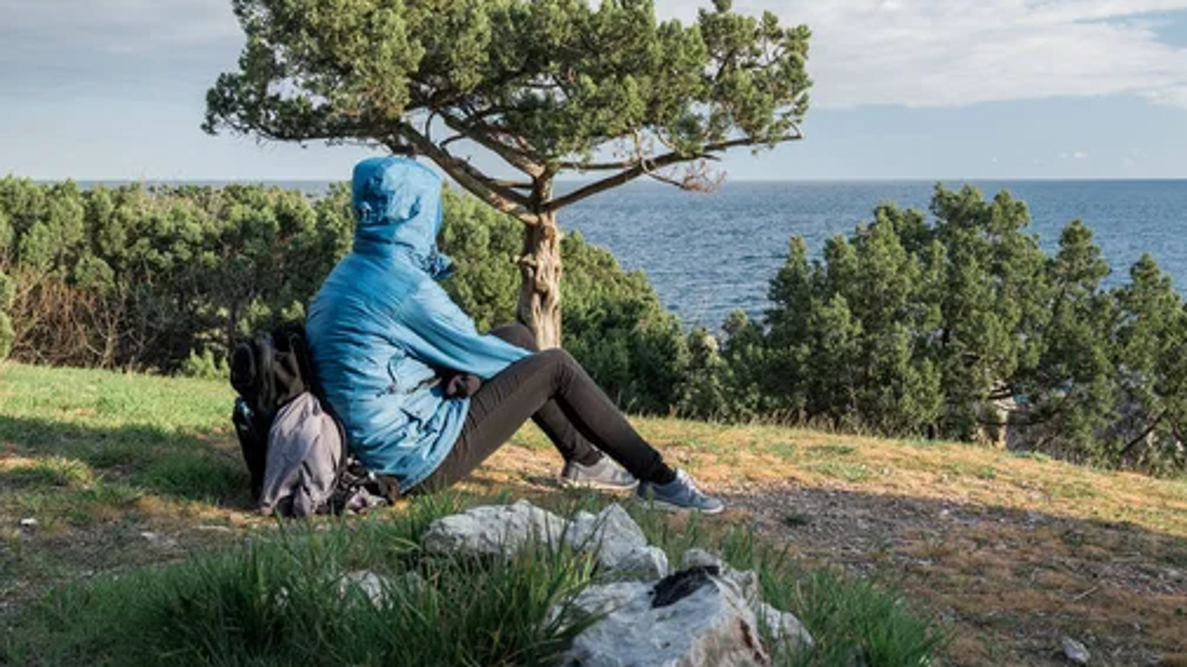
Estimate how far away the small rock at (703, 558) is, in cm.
273.2
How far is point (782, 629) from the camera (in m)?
2.607
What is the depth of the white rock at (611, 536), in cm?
290.6
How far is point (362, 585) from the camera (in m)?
2.609
